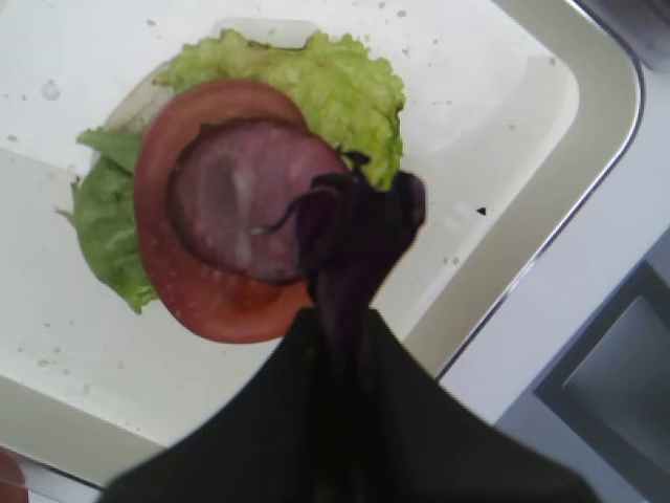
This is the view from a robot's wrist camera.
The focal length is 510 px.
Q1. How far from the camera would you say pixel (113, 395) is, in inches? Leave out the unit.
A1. 8.9

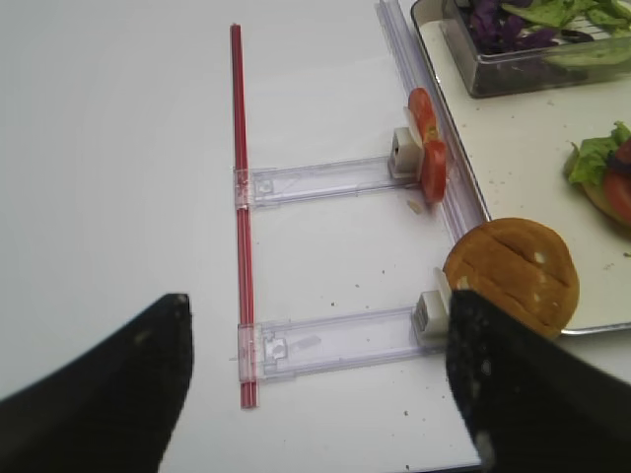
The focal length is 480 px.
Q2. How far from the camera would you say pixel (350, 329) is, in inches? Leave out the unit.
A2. 13.2

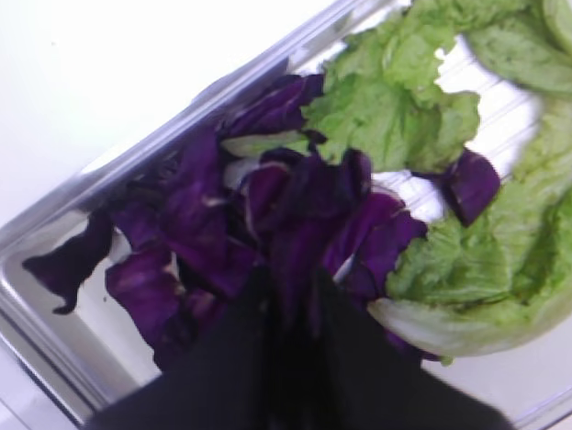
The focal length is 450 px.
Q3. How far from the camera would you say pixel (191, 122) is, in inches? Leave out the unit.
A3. 5.1

